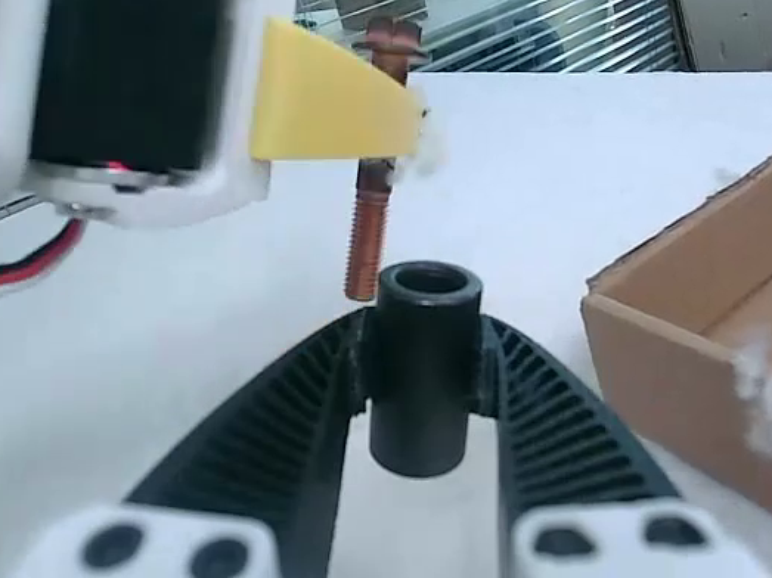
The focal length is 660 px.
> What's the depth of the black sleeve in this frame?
Maybe 4.6 inches.
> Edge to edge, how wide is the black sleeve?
About 0.8 inches across.
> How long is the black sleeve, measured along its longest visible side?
I make the black sleeve about 1.5 inches.
